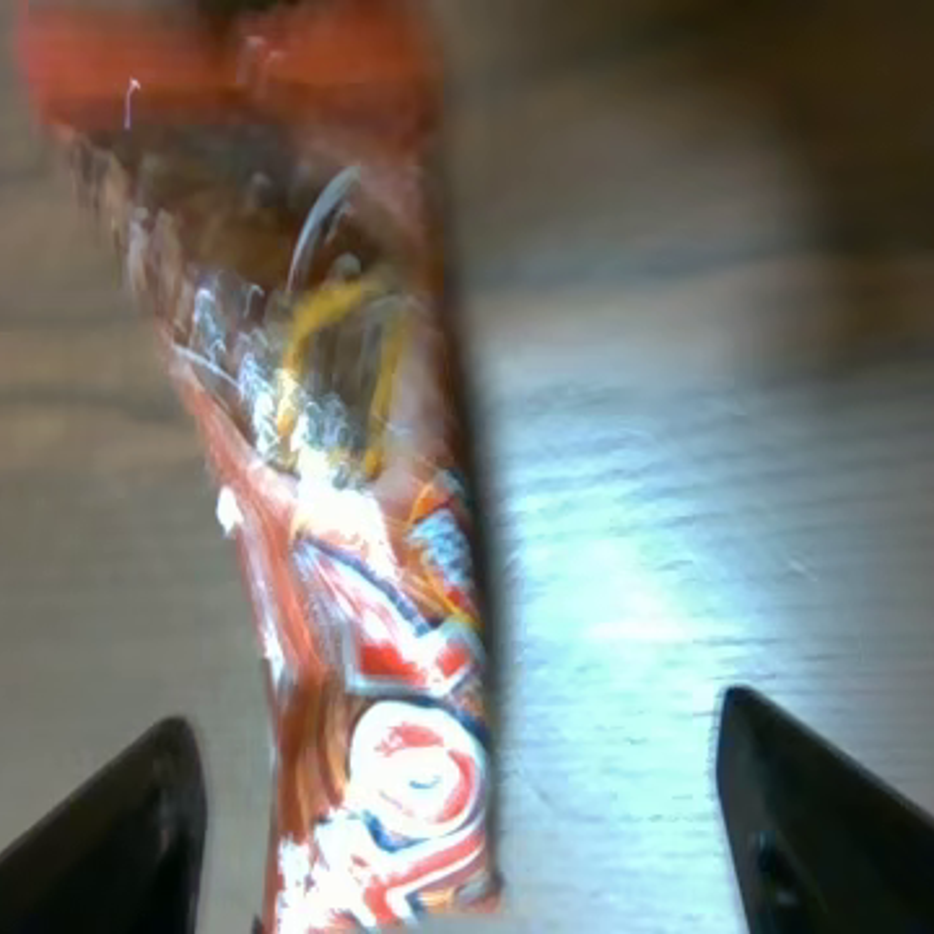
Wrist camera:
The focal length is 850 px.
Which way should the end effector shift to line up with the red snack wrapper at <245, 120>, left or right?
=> Left.
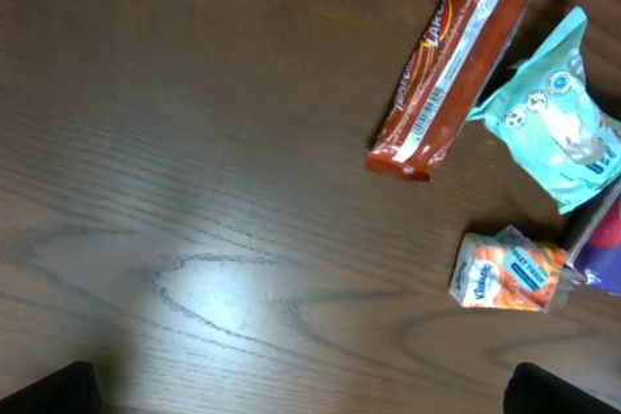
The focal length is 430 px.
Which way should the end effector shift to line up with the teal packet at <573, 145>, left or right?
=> Right.
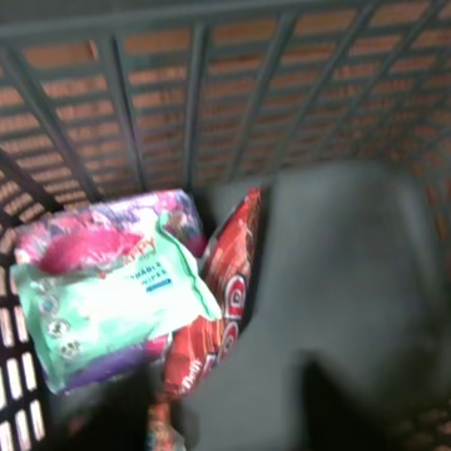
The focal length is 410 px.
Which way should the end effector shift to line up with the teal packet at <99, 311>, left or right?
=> Left.
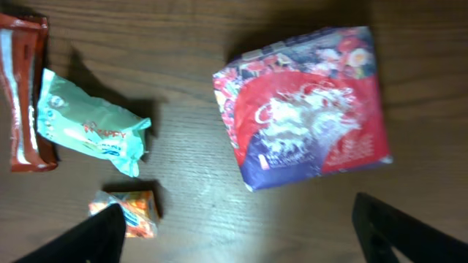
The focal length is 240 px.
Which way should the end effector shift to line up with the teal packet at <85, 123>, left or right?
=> Left.
